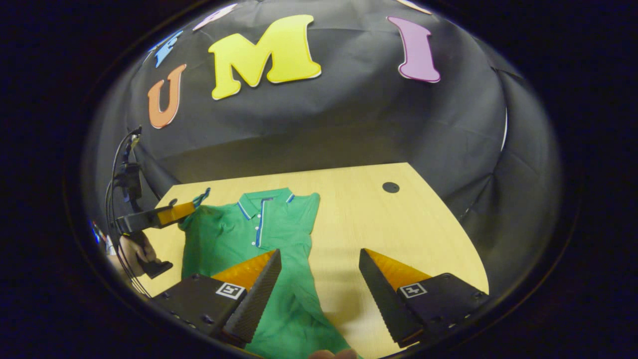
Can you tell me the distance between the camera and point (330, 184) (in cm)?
49.7

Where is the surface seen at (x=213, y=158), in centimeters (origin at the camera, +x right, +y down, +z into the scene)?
(-38.7, -10.5, 48.1)

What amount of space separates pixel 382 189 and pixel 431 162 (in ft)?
0.89

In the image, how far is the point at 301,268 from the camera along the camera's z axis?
26.8 cm

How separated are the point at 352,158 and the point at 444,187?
0.41 meters

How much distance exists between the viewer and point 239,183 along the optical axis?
0.54 m

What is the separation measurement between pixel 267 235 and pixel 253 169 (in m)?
0.31

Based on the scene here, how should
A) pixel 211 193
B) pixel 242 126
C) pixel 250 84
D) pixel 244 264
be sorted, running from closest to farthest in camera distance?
pixel 244 264
pixel 250 84
pixel 242 126
pixel 211 193

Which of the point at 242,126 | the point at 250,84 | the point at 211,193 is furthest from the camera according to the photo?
the point at 211,193

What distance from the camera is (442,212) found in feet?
1.12

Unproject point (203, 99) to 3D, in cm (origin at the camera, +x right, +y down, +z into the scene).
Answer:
(-38.1, -31.3, 34.3)

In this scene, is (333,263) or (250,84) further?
(250,84)

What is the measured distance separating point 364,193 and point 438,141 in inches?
14.42

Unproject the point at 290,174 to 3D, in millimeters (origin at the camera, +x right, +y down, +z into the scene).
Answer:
(-103, -38, 560)

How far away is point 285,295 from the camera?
0.22m

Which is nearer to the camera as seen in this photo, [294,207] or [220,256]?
[220,256]

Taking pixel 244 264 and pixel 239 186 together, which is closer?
pixel 244 264

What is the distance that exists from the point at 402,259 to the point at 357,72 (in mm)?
514

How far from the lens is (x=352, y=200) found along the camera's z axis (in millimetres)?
427

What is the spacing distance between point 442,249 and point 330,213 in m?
0.30

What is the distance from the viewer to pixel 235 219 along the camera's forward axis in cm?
38.5

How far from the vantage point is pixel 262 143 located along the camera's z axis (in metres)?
0.46

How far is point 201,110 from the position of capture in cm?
36.4
